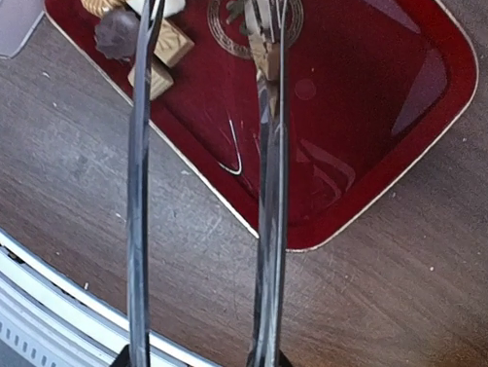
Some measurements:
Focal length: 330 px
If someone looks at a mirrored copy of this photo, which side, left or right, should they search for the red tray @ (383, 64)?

left

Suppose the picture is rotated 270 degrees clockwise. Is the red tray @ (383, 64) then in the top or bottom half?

top

